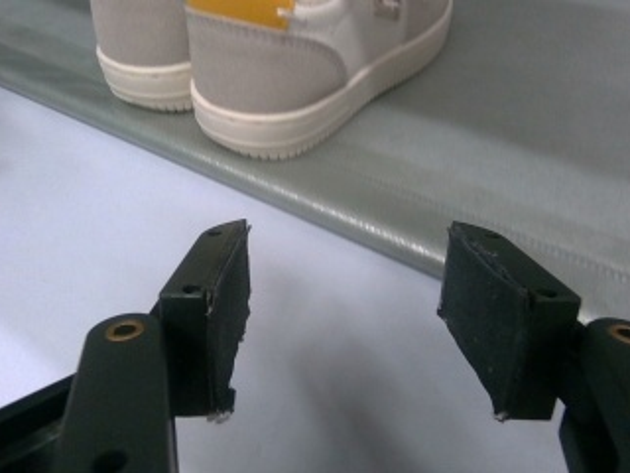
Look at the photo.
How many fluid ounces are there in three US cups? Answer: There are 24 US fluid ounces in three US cups.
Determine whether point [130, 48] is positioned farther from the camera than point [503, 414]. Reply YES or NO. Answer: YES
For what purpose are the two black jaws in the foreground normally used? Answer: Gripping and holding objects
Range to point [438, 414] (centimetres)? Answer: 11.7 centimetres
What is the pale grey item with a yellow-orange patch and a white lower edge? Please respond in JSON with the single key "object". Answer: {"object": "shoe"}
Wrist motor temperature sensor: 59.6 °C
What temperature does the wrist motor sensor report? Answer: 59.6 °C
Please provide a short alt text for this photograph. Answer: A pair of pale grey shoes rests on a grey surface beyond two black gripper jaws.
Of point [73, 93] and the shoes seen at [272, 67], which lies nearer to the camera? Answer: the shoes seen at [272, 67]
Tell me how far into the scene point [0, 359] sits, measured from the camera. Use centimetres. Answer: 12.9 centimetres
